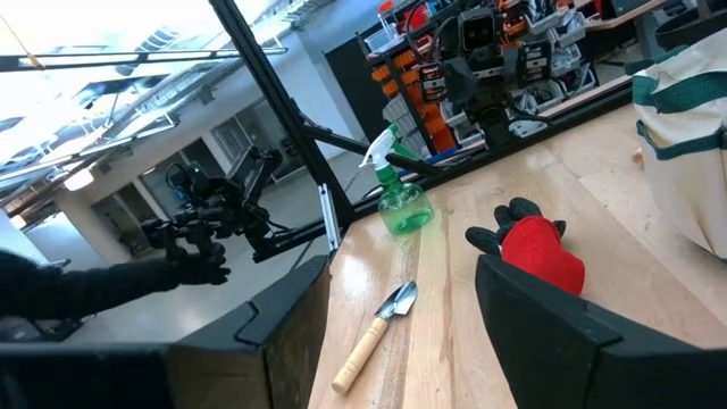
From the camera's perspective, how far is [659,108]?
0.26 meters

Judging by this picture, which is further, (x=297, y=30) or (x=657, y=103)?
(x=297, y=30)

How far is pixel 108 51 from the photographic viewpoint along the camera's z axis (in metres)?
3.96

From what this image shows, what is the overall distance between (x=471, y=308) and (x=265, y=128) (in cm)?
512.5

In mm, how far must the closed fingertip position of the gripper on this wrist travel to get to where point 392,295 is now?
374

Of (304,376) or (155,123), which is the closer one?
(304,376)

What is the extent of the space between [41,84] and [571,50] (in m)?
4.98

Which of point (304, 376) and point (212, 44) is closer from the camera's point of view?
point (304, 376)

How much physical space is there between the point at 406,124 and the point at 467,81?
8.010 ft

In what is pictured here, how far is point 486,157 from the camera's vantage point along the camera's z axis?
0.72 m

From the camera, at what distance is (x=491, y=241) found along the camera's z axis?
394mm

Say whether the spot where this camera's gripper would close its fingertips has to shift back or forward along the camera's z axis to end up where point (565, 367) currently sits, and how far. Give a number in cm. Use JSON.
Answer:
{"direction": "back", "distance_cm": 4.4}

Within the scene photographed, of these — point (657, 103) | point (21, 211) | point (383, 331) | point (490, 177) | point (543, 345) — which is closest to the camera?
point (543, 345)

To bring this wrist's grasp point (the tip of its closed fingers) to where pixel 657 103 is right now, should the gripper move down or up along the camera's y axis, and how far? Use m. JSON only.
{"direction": "up", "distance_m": 0.091}

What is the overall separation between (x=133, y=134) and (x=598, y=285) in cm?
551.4

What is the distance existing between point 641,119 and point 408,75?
99.73 inches

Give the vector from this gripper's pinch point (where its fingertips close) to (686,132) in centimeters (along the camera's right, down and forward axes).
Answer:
(20.6, -6.8, 13.6)

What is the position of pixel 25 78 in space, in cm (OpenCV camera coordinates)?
(-346.3, -129.2, 371.0)

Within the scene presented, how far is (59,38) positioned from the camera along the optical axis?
139.05 inches

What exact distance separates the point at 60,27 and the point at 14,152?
1766 millimetres

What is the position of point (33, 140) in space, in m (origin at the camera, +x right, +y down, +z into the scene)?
(-3.948, -0.779, 4.324)

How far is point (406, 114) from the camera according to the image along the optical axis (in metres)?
2.85

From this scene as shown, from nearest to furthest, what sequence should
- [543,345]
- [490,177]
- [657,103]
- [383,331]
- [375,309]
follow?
[543,345] → [657,103] → [383,331] → [375,309] → [490,177]

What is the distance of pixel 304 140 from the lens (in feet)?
2.54

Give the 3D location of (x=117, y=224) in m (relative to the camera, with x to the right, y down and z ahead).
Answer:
(-3.219, 0.241, 4.731)

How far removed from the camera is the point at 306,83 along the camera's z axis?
15.973ft

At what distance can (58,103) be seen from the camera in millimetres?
4289
